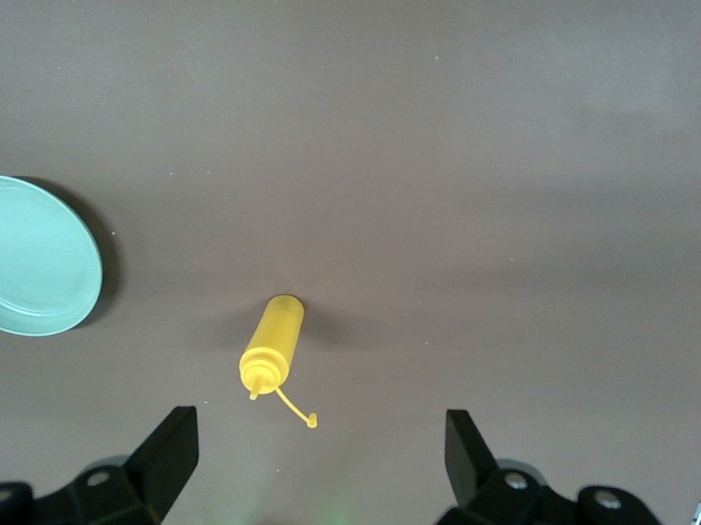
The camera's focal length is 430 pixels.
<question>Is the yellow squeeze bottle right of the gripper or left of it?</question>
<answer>Left, judging by the image.</answer>
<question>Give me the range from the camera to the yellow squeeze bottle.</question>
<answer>I'd estimate 39.5 cm.</answer>
